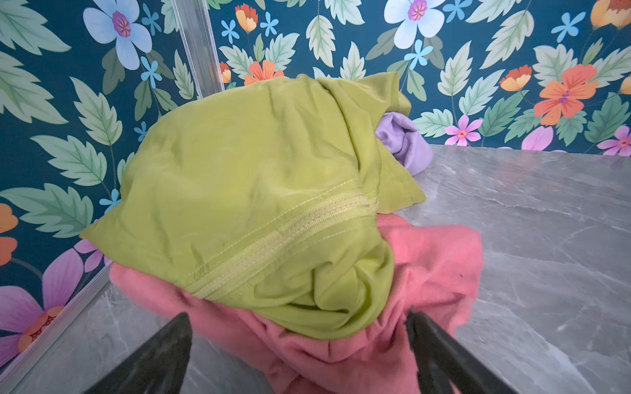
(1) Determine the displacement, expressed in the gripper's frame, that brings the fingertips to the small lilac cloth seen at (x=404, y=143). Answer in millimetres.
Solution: Right: 129 millimetres, up: 24 millimetres and forward: 208 millimetres.
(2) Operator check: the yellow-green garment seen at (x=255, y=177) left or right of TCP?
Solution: Left.
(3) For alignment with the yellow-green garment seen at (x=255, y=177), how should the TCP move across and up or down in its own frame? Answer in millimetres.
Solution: Left: 34 millimetres and up: 26 millimetres.
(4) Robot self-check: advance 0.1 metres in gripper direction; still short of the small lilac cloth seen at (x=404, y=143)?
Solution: Yes.
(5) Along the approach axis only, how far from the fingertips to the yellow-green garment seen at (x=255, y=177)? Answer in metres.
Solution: 0.096 metres.
